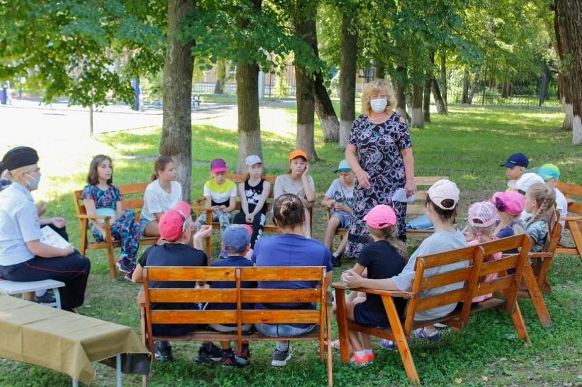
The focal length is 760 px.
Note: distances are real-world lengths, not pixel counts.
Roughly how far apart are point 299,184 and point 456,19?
409cm

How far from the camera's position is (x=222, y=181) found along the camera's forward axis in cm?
888

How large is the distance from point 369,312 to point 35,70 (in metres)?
7.88

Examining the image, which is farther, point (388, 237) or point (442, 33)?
point (442, 33)

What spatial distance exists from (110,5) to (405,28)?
161 inches

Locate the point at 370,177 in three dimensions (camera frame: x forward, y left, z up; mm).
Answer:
(7369, -776, 155)

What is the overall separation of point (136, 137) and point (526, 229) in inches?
665

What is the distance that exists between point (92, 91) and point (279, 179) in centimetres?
461

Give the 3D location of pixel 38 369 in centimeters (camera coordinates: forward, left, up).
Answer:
(515, 172, -120)

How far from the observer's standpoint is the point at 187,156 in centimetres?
1045

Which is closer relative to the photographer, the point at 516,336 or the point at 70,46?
the point at 516,336

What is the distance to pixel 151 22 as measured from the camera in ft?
37.7

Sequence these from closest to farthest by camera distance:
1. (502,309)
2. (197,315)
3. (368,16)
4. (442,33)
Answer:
(197,315)
(502,309)
(442,33)
(368,16)

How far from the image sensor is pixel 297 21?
14.4 m

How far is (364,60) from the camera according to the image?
2151 centimetres

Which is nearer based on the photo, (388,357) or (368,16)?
(388,357)

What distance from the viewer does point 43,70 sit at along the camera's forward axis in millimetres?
11077

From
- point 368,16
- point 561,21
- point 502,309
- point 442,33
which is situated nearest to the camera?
point 502,309

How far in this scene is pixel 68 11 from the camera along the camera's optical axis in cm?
909

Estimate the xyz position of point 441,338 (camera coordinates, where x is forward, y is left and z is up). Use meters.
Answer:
(5.66, -1.13, -1.09)

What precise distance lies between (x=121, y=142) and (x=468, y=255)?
1706 centimetres

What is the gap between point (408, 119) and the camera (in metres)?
29.8

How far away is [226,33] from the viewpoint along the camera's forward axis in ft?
30.9
